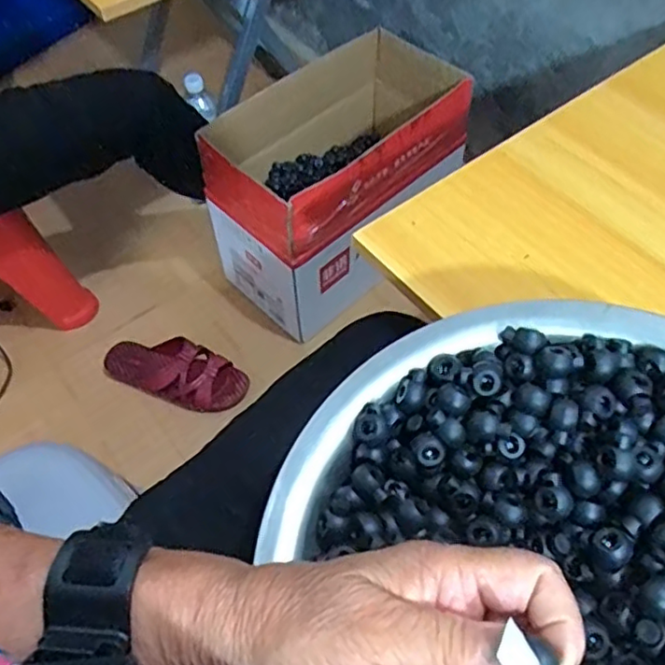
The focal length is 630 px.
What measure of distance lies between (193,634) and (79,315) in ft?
2.984

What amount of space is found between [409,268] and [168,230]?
2.864ft

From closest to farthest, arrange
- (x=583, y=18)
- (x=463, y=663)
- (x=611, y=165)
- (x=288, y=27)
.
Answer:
(x=463, y=663) < (x=611, y=165) < (x=583, y=18) < (x=288, y=27)

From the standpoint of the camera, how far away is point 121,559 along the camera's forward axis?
0.258 m

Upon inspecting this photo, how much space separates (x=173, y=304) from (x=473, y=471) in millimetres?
859

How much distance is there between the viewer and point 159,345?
1016 mm

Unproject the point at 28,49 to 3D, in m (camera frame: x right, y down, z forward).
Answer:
(-0.771, -0.719, 1.604)

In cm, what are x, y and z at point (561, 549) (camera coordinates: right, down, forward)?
(11.1, 10.5, 30.5)

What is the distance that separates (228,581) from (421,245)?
0.316m

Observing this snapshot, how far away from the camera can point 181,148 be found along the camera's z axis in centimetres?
93.3

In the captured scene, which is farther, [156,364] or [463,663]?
[156,364]

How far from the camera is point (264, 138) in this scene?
1.011 m

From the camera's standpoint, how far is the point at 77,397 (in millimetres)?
984

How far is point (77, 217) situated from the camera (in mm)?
1188

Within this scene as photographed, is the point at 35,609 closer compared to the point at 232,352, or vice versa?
the point at 35,609

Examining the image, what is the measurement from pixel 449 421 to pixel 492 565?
9.6 centimetres

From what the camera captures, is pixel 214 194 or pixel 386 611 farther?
pixel 214 194

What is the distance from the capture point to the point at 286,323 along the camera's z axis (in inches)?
40.49

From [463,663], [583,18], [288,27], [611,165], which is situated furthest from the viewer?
[288,27]

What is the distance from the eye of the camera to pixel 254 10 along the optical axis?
106.5 cm

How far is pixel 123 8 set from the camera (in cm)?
73.2

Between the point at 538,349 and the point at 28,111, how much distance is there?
0.765m

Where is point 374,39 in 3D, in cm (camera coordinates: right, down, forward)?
(7.0, -48.1, 103.9)
